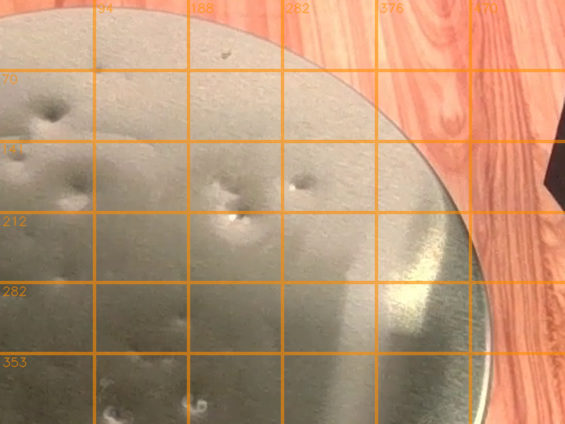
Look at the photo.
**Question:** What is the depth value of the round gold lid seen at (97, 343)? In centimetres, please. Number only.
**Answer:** 8.1

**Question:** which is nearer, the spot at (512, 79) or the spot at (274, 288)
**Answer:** spot at (274, 288)

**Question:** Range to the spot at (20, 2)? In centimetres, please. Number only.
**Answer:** 21.2

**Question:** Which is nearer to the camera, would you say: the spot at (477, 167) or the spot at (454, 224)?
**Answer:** spot at (454, 224)

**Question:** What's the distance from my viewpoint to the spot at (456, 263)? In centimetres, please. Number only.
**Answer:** 9.3

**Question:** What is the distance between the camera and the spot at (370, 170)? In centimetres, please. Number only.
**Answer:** 9.9

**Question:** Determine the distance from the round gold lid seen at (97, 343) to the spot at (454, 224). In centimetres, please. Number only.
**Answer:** 4.0

